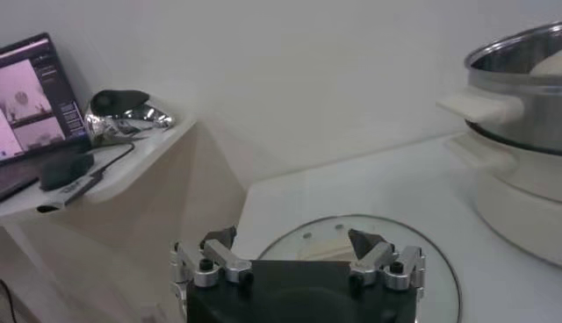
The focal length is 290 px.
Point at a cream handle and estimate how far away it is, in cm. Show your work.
Location: (480, 105)
Edges: (444, 98), (521, 115)
Span in pixels = sqrt((521 - 444)^2 + (115 - 98)^2) = 79 px
Actual span ≈ 8.0 cm
Depth = focal length * actual span / span in pixels = 290 * 8.0 / 79 = 29.4 cm
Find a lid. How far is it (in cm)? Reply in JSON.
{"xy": [327, 234], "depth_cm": 45.0}
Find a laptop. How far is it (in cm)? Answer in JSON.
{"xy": [44, 134], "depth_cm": 66.0}
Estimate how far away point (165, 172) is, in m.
0.735
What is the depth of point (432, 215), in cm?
44.9
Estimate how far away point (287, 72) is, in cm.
62.7
